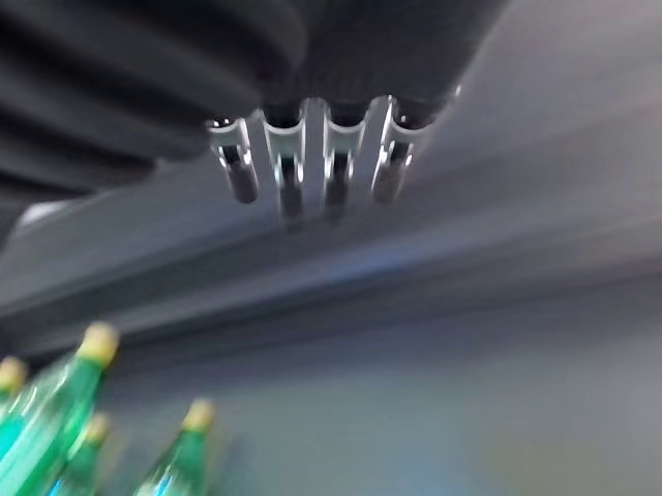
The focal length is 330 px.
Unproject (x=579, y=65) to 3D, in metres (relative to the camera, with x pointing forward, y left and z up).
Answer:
(0.286, -0.233, 0.175)

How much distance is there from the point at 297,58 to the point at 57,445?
0.826 ft

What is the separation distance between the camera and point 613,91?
0.280m

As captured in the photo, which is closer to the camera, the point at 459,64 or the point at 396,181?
the point at 459,64

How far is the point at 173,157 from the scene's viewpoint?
0.076 metres

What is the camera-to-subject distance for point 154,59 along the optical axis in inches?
2.14

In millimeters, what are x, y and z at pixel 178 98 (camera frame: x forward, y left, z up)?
(63, 26, 32)

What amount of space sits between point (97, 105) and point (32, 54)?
0.038ft

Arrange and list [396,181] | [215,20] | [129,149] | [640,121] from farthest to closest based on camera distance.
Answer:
[640,121] > [396,181] > [129,149] > [215,20]

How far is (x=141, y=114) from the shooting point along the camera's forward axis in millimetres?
64

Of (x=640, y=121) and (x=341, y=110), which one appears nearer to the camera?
(x=341, y=110)

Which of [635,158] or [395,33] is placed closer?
[395,33]

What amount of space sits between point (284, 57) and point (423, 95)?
0.114ft

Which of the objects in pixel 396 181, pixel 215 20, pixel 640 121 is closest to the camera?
pixel 215 20

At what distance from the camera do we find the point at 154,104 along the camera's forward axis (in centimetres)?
6.3

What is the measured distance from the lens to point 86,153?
0.070 metres

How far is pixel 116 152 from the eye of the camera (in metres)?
0.071

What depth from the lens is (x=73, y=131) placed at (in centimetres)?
6.5

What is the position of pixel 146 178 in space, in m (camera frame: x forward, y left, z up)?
(0.082, 0.042, 0.021)

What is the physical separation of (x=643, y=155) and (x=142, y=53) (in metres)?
0.392

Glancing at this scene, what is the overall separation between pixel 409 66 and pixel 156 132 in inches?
2.13

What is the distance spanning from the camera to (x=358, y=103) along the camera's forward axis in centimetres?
8.2
